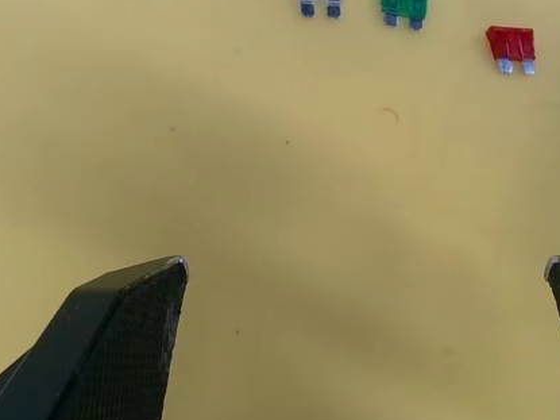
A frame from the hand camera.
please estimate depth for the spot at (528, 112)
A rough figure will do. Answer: 19 centimeters.
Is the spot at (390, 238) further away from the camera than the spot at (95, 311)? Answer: Yes.
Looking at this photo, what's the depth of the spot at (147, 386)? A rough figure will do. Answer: 8 centimeters.
